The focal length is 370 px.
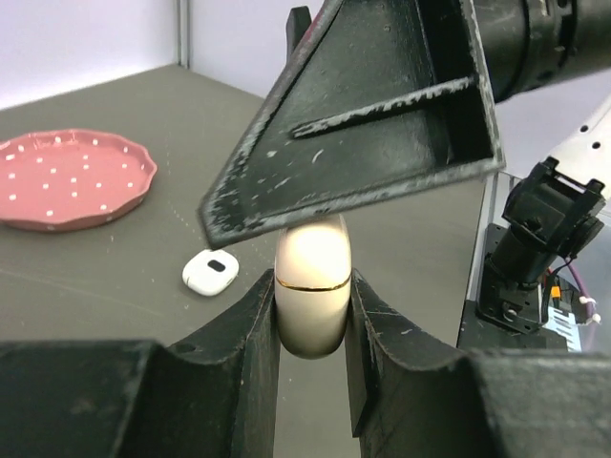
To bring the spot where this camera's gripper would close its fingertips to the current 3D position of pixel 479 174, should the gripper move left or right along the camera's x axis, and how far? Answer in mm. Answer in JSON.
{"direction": "right", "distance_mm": 42}

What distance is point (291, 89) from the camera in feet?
0.32

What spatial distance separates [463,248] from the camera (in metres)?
0.52

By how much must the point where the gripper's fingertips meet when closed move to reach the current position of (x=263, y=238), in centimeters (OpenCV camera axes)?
(-5.7, -0.9, 30.1)

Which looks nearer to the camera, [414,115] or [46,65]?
[414,115]

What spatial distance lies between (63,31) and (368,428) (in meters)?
0.78

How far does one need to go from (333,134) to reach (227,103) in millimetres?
686

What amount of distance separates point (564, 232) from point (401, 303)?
179 millimetres

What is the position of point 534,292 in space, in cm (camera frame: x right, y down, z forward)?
(27.5, 7.7, 45.5)

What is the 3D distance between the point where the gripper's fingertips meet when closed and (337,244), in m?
0.05

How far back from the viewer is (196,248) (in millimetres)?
415

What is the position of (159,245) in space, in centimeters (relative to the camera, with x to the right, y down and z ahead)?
(-16.5, 1.8, 40.7)

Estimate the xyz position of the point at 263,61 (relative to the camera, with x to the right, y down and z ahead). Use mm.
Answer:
(-100, -361, 798)

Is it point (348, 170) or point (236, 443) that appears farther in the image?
point (348, 170)

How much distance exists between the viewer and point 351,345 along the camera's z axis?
0.11m

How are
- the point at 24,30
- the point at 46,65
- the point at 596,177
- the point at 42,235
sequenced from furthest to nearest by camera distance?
the point at 46,65 > the point at 24,30 > the point at 42,235 > the point at 596,177

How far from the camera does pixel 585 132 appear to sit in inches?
14.39

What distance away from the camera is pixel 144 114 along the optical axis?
0.63 metres

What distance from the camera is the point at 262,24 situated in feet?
2.48

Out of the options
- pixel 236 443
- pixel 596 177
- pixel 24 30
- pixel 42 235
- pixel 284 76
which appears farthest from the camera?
pixel 24 30

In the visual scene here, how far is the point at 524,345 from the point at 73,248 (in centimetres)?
48.2

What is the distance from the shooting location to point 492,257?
47.3 cm

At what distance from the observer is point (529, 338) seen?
401mm

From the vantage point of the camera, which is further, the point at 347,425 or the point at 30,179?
the point at 30,179

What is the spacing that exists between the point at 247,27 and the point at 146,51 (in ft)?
0.73

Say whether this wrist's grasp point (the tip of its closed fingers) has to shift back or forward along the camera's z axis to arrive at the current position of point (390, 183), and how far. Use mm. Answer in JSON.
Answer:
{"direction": "back", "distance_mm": 49}

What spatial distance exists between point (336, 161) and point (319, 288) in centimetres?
3.5
